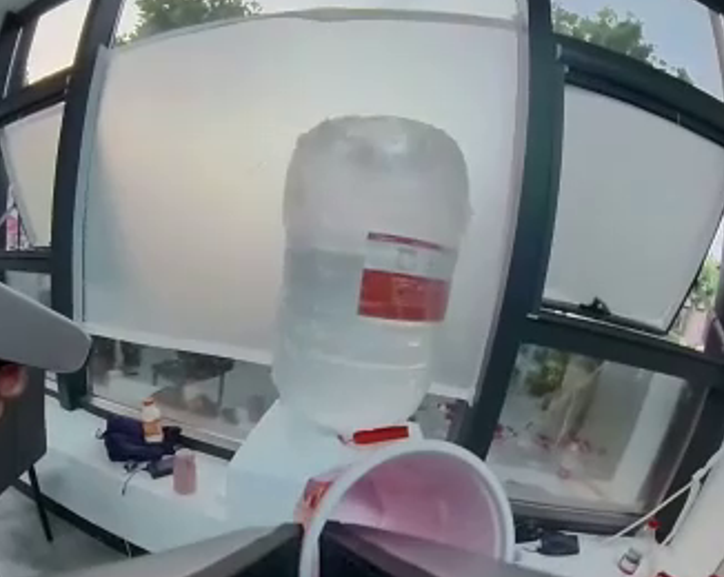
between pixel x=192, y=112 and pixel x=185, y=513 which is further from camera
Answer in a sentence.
Seen from the camera, of pixel x=192, y=112 and pixel x=185, y=513 the further one is pixel x=192, y=112.
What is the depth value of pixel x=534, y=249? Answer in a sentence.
In camera coordinates, pixel x=534, y=249 has a depth of 91.1 cm.
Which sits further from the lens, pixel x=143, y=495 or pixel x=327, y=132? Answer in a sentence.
Comparing pixel x=143, y=495 and pixel x=327, y=132, the more distant object is pixel x=143, y=495.
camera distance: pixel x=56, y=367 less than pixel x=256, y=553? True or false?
false
